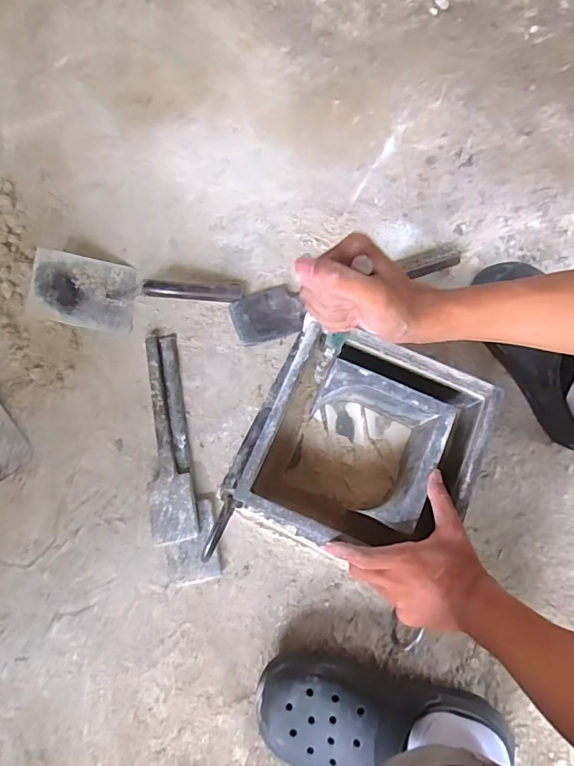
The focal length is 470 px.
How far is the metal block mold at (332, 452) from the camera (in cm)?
54.7
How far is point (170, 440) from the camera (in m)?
0.606
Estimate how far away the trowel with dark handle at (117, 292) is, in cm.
66.1
